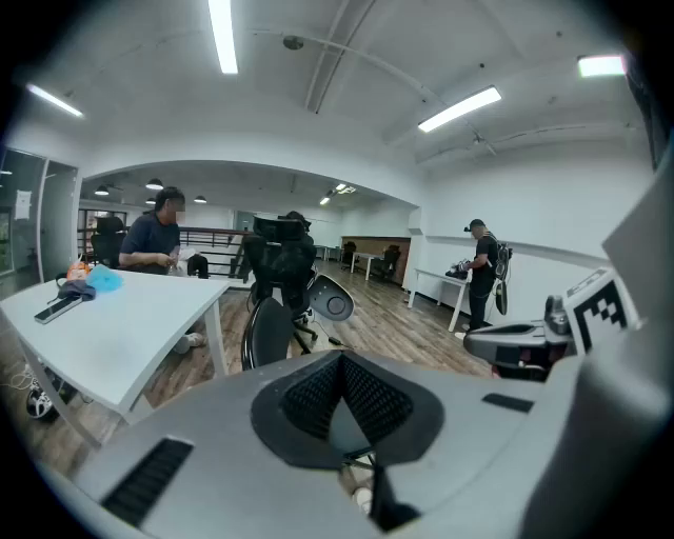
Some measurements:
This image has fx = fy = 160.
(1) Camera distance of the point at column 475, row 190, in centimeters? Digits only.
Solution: 226.7
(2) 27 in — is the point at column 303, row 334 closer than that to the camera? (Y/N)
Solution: N
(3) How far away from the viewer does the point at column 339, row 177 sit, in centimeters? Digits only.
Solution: 269.1
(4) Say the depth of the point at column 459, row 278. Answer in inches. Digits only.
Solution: 84.4
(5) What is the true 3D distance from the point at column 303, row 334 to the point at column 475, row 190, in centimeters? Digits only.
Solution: 374.1
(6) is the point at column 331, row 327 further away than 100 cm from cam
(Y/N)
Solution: Y
